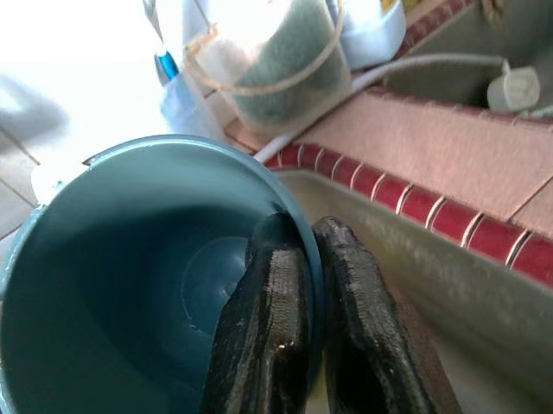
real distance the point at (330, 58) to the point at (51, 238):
237 millimetres
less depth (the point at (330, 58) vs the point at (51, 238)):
The point at (51, 238)
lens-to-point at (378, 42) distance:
296 millimetres
